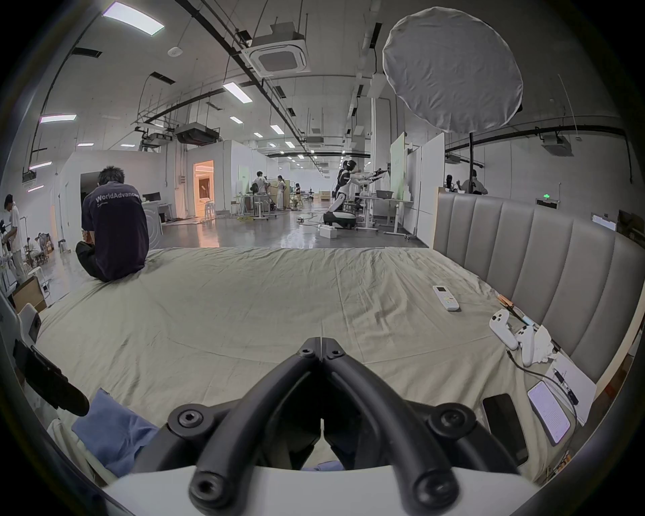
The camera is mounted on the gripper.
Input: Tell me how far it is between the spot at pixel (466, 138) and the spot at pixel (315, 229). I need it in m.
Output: ~7.75 m
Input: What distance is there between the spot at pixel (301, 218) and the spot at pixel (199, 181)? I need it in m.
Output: ~5.05 m
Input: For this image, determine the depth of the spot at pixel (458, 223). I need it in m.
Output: ~0.77 m
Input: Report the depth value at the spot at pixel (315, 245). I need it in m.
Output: ~2.95 m
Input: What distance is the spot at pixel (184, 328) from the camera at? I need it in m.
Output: ~0.37 m
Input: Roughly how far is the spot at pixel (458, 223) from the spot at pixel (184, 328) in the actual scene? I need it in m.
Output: ~1.14 m
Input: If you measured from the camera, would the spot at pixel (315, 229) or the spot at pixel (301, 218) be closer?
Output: The spot at pixel (315, 229)
